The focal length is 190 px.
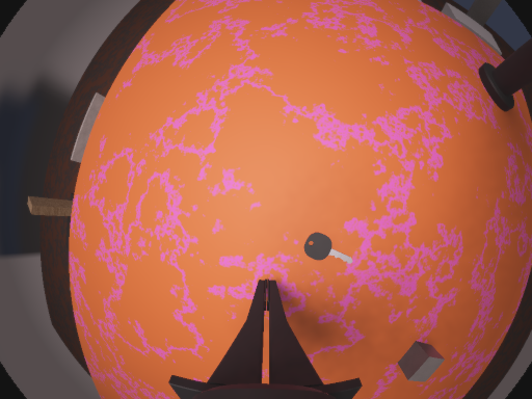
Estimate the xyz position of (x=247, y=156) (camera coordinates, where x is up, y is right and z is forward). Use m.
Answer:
(0.041, -0.017, 0.179)

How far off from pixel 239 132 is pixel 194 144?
2.00 inches

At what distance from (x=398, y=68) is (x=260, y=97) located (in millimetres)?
174

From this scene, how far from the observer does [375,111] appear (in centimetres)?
16.0

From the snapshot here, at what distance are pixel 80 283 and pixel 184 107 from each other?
0.375 meters

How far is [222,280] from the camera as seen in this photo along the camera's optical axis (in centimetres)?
17.4

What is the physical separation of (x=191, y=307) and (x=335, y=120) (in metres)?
0.243

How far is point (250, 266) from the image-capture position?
0.170 metres

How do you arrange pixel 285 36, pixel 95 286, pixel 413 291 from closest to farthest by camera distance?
pixel 413 291 < pixel 285 36 < pixel 95 286

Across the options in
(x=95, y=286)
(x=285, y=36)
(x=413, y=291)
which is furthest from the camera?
(x=95, y=286)

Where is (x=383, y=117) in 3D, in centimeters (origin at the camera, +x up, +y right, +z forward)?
(8.3, 11.7, 15.8)

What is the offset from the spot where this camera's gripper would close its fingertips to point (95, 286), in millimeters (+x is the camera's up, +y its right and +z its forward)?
(-70, -286, 49)

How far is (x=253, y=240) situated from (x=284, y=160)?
7.7 centimetres

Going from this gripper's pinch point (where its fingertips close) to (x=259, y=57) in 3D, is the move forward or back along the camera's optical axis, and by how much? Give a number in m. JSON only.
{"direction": "forward", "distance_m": 0.024}

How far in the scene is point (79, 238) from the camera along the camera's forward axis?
0.227 metres

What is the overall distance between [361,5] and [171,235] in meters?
0.430

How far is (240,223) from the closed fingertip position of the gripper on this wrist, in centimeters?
6.0

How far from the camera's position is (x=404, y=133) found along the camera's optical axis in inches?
6.00

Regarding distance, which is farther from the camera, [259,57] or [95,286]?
[95,286]

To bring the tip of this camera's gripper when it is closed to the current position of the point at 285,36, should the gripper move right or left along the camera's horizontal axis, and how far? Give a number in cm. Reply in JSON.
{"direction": "right", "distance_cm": 2.3}

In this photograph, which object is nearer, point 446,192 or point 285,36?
point 446,192

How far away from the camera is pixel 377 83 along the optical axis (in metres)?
0.160

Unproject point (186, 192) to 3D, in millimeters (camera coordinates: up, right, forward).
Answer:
(8, -82, 188)

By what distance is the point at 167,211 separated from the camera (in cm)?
19.1

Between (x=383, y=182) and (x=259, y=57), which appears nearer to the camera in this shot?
(x=383, y=182)

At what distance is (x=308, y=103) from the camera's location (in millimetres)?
173

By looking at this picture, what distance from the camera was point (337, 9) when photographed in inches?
6.93
